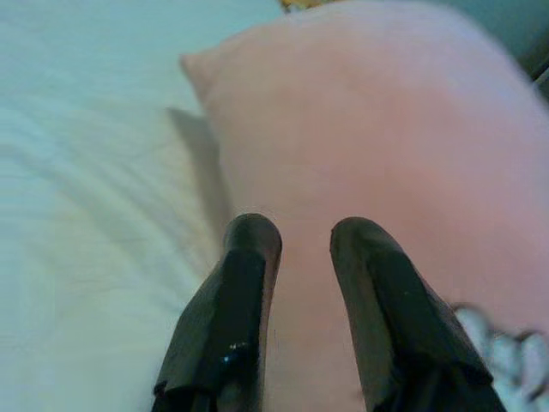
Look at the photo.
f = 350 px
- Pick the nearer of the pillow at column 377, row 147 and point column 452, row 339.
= point column 452, row 339
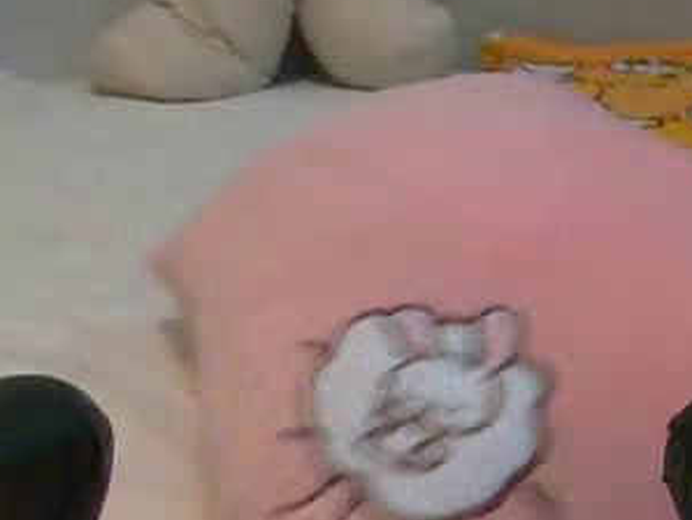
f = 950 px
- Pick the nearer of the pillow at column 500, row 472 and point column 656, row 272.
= pillow at column 500, row 472
